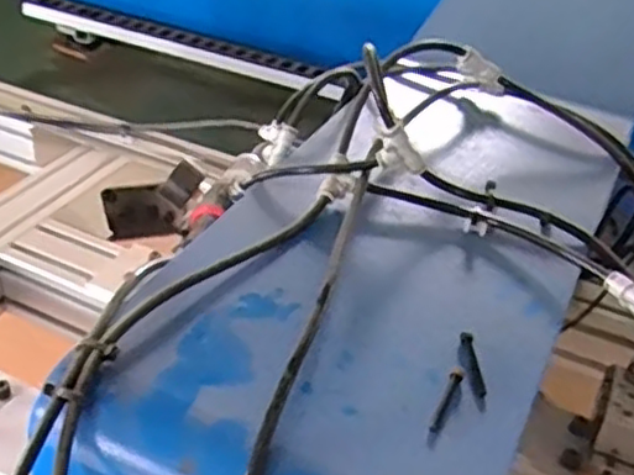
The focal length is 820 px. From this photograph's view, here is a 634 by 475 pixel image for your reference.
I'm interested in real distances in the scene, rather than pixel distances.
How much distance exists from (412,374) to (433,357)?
22 mm

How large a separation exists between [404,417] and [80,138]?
0.644 metres

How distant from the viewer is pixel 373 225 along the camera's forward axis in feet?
2.001

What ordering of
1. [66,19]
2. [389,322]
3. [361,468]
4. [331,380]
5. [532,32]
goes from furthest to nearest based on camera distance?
1. [66,19]
2. [532,32]
3. [389,322]
4. [331,380]
5. [361,468]

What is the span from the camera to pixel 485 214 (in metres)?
0.604

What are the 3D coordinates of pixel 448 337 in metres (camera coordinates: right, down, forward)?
(0.080, 0.061, 0.508)

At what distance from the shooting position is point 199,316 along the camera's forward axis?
0.502 metres

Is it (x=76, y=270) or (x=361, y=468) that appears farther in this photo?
(x=76, y=270)

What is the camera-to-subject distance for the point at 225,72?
2704 millimetres

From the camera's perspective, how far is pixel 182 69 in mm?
2802

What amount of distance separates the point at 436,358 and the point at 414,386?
2.9cm

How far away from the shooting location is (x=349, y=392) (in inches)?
18.31

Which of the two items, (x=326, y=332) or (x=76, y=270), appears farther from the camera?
(x=76, y=270)

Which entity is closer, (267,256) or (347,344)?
(347,344)

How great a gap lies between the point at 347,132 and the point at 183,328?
23.3cm

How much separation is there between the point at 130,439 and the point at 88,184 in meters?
0.513

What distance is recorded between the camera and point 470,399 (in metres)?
0.465

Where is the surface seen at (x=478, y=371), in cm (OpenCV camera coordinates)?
(9.4, 7.8, 48.2)

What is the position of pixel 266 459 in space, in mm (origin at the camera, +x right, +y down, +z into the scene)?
(-26, 113, 417)

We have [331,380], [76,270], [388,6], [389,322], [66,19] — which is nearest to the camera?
[331,380]

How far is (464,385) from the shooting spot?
473mm

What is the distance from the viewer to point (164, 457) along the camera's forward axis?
0.428m

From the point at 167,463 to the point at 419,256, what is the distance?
0.241 m
